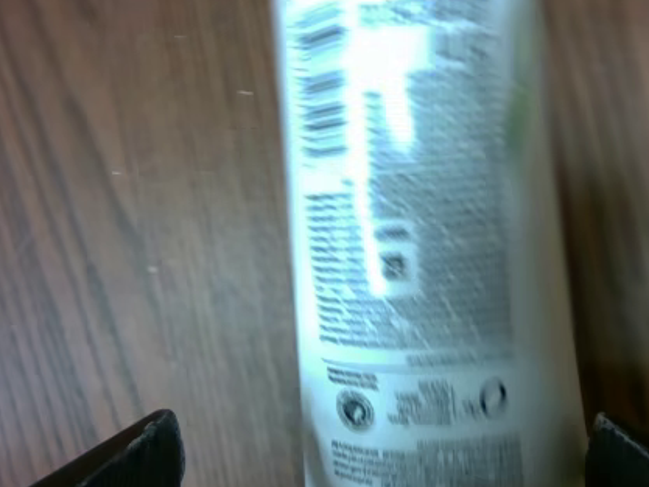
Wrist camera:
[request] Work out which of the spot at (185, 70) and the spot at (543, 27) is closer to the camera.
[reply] The spot at (543, 27)
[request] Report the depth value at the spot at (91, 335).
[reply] 17.0 centimetres
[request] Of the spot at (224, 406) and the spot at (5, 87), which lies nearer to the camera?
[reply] The spot at (224, 406)
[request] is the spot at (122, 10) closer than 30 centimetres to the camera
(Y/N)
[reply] Y
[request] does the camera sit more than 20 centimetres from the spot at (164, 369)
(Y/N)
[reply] N
